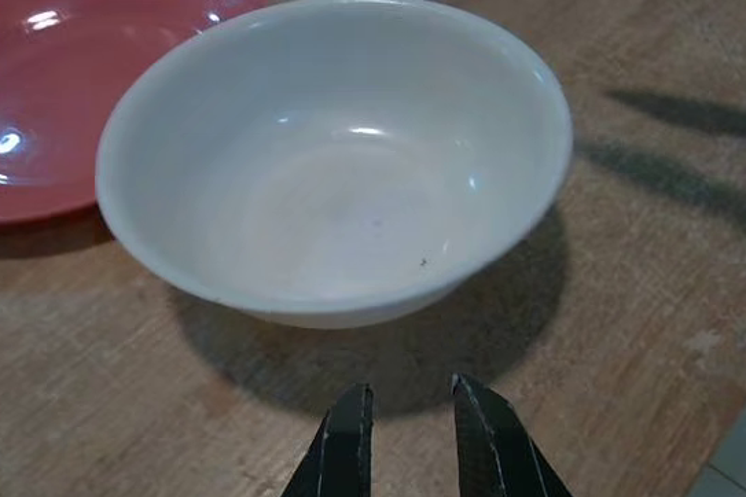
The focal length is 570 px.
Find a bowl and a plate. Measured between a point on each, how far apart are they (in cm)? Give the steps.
Bowl: pixel (323, 161), depth ~ 24.6 cm
Plate: pixel (24, 83), depth ~ 30.1 cm
Difference across the image ~ 17.3 cm
Depth difference = 30.1 - 24.6 = 5.5 cm
Total distance = sqrt(difference across the image**2 + depth difference**2) = sqrt(17.3**2 + 5.5**2) = 18.2 cm
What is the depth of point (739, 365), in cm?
18.7
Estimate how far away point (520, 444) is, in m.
0.084
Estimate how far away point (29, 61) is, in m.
0.311
